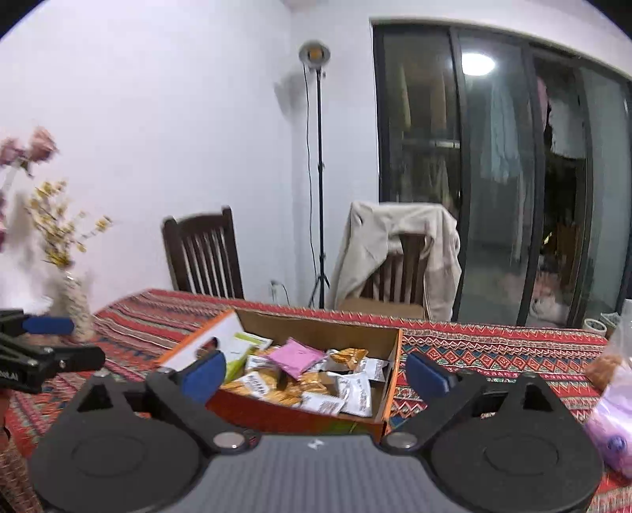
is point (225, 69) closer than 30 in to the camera No.
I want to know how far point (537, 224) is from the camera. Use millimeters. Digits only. 1548
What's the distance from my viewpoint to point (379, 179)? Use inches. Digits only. 70.5
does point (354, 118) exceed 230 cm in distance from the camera No.
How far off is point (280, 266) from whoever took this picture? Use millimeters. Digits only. 1872
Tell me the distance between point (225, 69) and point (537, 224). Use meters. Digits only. 2.073
